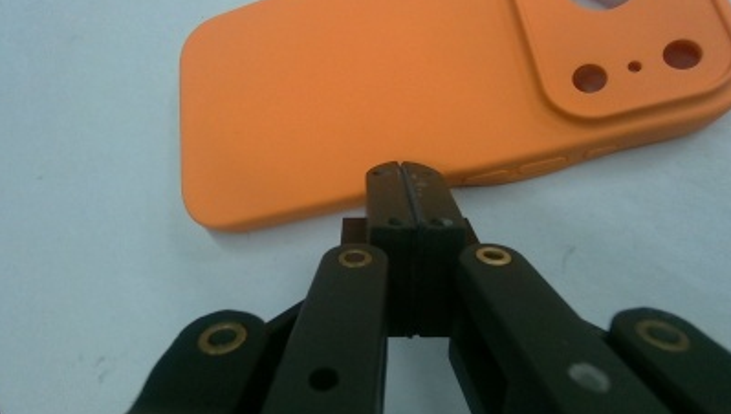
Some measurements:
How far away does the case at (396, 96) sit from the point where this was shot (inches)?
Roughly 3.9 inches.
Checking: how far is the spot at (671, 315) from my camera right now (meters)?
0.060 meters, roughly.
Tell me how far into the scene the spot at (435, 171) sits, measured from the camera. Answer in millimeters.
It's roughly 92 millimeters from the lens.
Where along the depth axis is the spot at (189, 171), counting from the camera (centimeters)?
Close to 11.0 centimeters.
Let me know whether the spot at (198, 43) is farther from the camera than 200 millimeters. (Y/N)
N
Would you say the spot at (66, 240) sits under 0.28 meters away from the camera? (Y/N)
Y
